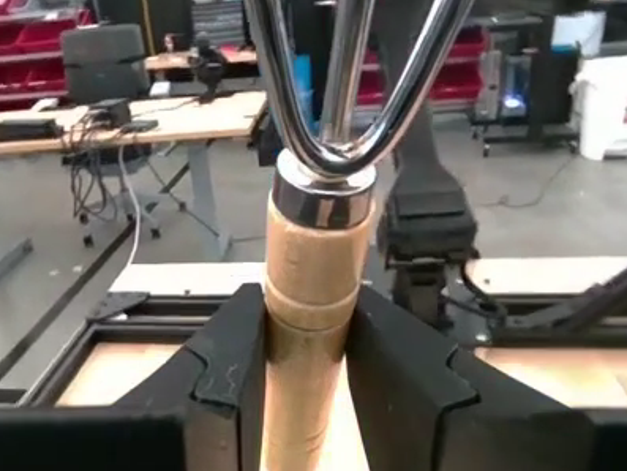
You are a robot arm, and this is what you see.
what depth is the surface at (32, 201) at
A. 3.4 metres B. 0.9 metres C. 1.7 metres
A.
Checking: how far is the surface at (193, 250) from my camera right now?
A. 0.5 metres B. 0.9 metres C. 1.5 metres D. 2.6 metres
D.
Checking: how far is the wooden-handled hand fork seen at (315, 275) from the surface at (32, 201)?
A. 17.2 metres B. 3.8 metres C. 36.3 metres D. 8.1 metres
B.
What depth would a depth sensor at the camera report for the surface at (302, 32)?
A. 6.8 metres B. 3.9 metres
B.
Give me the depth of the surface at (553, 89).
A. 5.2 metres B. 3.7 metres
B.
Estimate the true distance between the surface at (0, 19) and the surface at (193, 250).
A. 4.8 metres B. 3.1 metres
B.
